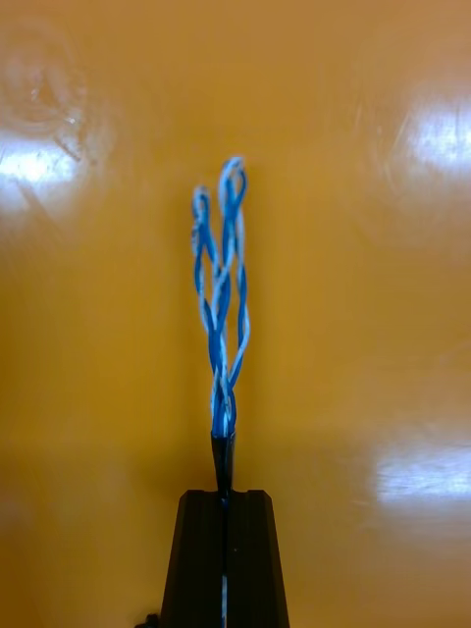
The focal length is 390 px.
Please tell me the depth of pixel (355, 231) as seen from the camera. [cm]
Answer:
About 9.3 centimetres
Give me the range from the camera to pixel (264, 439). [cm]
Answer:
About 10.7 centimetres
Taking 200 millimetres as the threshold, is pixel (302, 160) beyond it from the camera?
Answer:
No
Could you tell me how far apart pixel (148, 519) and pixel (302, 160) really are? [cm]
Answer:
About 10.7 centimetres
